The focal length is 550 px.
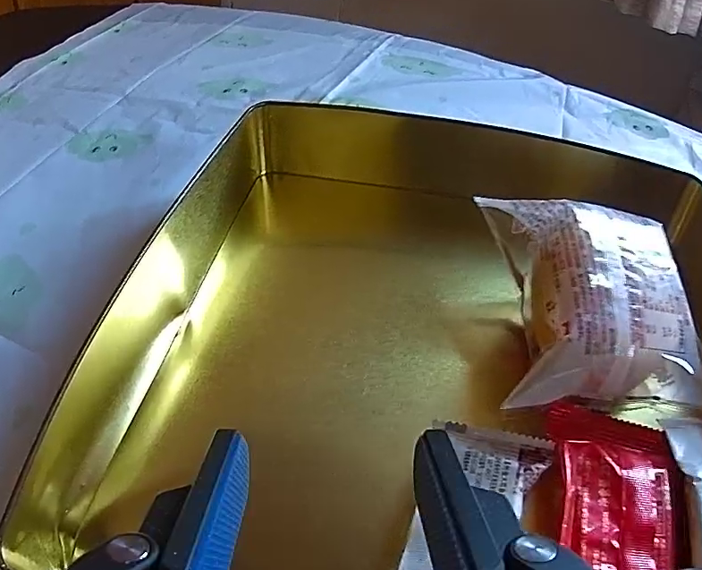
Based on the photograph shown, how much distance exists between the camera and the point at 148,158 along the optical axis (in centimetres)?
35.8

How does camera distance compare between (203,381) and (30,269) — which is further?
(30,269)

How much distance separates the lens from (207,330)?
0.831 ft

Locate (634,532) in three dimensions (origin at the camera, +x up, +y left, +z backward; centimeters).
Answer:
(-9.1, -10.6, -17.0)

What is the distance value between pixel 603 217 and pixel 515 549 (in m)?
0.190

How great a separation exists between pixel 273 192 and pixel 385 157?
0.233 ft

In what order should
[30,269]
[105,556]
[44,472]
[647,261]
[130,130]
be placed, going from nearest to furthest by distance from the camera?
[105,556]
[44,472]
[647,261]
[30,269]
[130,130]

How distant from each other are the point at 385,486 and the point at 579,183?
0.208 meters

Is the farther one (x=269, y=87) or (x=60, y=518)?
(x=269, y=87)

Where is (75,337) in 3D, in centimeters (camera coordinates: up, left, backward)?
(-2.6, 13.6, -24.8)

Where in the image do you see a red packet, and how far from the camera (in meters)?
[615, 500], 0.180 meters

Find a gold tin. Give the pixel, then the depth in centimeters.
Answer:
(128, 315), 20.9 centimeters

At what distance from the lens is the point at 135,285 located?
21.2 centimetres

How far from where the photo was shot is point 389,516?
194 millimetres

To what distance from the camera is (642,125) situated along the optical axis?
1.440 ft

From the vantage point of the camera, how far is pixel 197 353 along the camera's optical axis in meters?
0.244

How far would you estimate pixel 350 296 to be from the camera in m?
0.273

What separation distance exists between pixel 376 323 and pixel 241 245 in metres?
0.089

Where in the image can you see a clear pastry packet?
(597, 297)

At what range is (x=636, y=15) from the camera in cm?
90.4
